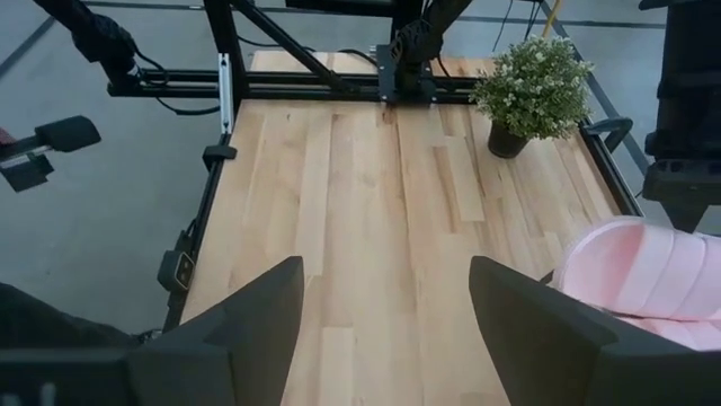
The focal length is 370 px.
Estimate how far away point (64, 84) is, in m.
2.177
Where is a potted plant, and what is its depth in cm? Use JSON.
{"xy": [532, 95], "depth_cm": 56.3}
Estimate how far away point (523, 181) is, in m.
0.687
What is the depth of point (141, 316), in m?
1.361
